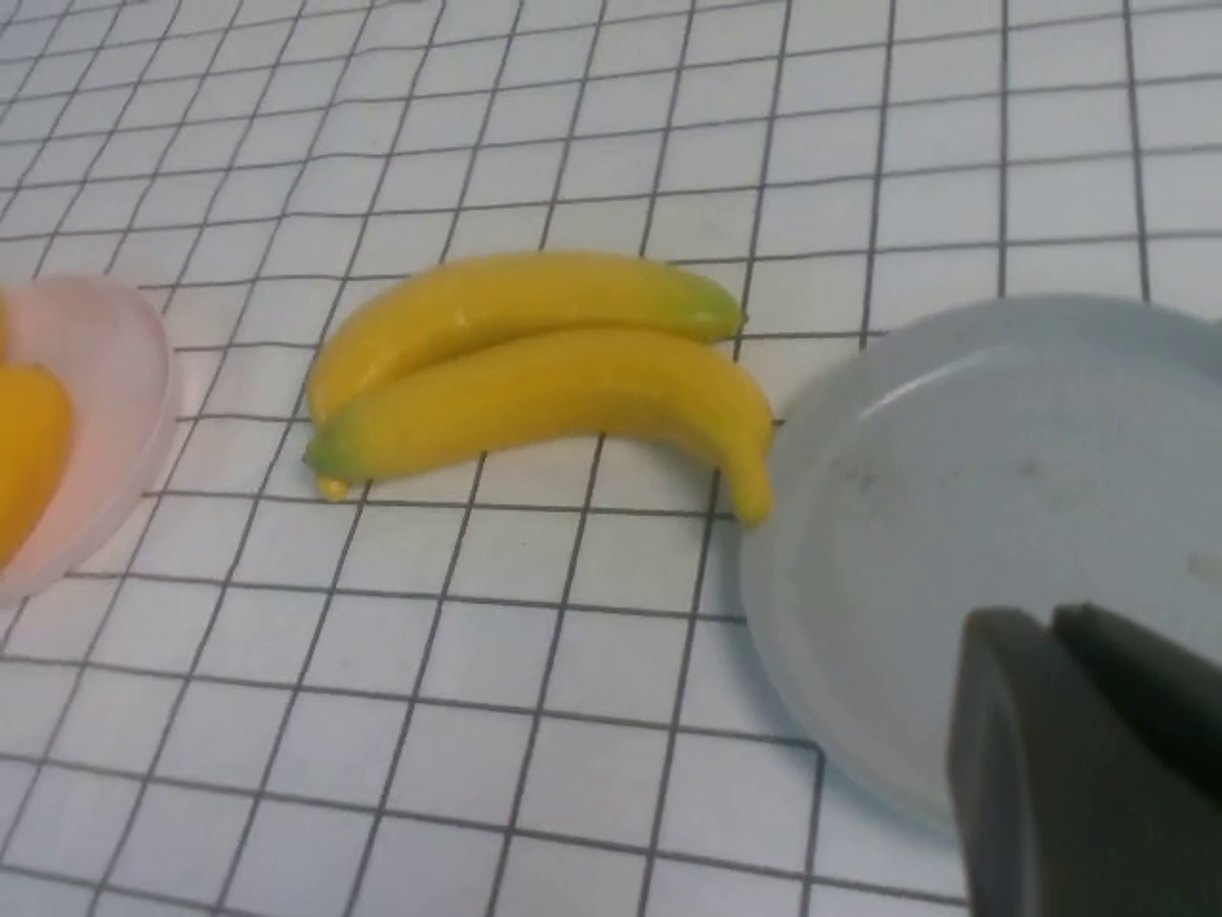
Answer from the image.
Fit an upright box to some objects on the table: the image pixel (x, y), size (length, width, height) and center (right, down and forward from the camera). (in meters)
- yellow banana: [646, 384], [0.186, 0.068, 0.039], [-0.022, -0.011, 0.440] m
- yellow banana: [457, 308], [0.172, 0.050, 0.041], [-0.035, -0.051, 0.470] m

